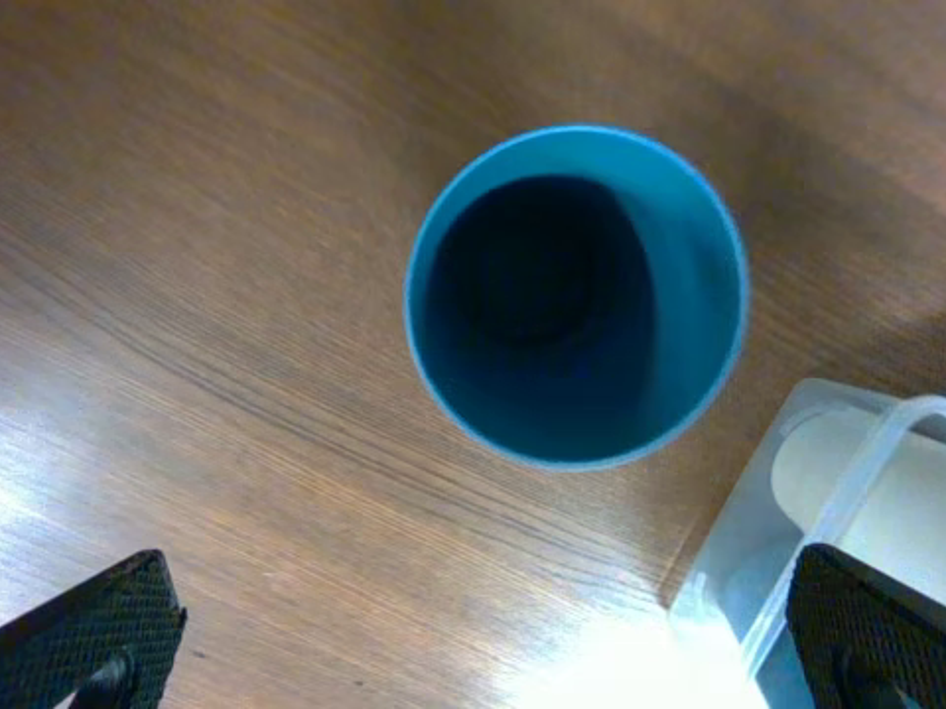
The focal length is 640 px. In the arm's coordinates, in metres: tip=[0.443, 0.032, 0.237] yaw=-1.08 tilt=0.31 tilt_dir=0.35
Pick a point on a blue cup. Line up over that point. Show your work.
Blue cup: at (578, 286)
Spot straight below the gripper: (474, 438)
Error right in the picture ≈ 0.056 m
Error up in the picture ≈ 0.036 m
Picture right, in the arm's axes = (cos(yaw), sin(yaw)) = (cos(-1.08), sin(-1.08)) = (0.471, -0.882)
Picture up, in the arm's axes = (-sin(yaw), cos(yaw)) = (0.882, 0.471)
Move = error right × picture right + error up × picture up = 0.056 × (0.471, -0.882) + 0.036 × (0.882, 0.471) = (0.058, -0.032) m
Target = tip + move = (0.443, 0.032) + (0.058, -0.032) = (0.501, 0.000) m
Distance to move = √(0.058² + (-0.032)²) = 0.066 m
Lined up to begin with (within 0.02 m)? 0.066 ≥ 0.02, so no
